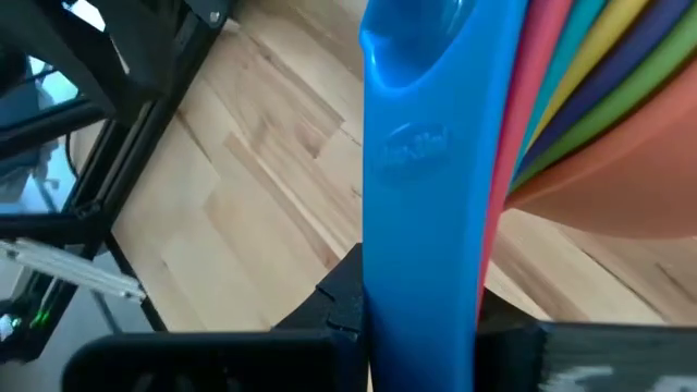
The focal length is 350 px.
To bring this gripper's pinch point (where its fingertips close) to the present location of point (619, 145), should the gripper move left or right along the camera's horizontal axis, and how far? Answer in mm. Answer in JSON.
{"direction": "right", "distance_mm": 43}

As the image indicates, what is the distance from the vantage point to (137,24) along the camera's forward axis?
0.434 feet

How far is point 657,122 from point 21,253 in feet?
1.716

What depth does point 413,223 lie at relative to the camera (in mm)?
64

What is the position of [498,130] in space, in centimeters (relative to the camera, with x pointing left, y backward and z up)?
(-2.1, -5.3, 1.0)

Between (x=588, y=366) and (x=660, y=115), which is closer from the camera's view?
(x=588, y=366)

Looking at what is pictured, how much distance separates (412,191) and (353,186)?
0.749ft

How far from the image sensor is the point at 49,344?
1.737 feet

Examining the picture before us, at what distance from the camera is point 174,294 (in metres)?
0.396

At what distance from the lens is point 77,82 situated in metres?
0.129

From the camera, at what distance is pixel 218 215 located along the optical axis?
364mm

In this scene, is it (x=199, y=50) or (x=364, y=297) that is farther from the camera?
(x=199, y=50)

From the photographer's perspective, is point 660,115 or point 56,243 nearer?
point 660,115

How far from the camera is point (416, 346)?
0.215 ft

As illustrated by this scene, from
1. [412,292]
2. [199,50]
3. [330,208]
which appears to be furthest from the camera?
[199,50]

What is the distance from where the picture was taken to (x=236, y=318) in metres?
0.351

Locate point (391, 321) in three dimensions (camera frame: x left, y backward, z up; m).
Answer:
(-0.007, -0.070, -0.025)

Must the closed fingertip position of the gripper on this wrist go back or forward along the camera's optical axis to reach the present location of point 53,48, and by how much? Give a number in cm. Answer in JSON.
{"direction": "forward", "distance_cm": 2.0}

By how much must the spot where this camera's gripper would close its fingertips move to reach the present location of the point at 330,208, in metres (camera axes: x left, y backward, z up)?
(0.032, -0.192, 0.009)

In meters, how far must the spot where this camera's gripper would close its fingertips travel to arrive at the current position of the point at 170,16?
0.143

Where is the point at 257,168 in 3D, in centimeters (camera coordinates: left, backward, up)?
(9.4, -33.9, 2.8)

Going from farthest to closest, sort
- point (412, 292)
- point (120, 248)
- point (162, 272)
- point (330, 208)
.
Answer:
point (120, 248) → point (162, 272) → point (330, 208) → point (412, 292)

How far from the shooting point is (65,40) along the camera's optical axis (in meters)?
0.131

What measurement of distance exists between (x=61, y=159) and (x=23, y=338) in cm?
26.6

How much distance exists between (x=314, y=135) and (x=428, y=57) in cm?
24.3

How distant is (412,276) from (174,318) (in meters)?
0.412

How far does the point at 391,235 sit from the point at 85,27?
0.174 metres
